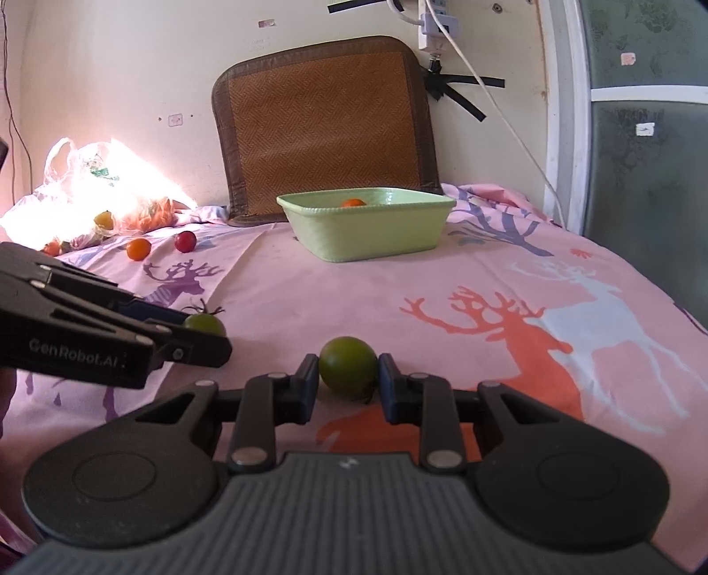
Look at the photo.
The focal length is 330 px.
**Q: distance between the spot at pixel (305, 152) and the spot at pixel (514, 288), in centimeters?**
43.8 cm

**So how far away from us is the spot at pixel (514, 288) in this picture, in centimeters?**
24.9 cm

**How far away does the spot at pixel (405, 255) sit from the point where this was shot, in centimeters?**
32.4 cm

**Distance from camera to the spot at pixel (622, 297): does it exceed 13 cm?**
yep

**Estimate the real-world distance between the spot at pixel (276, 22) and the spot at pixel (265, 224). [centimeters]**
39.6 cm

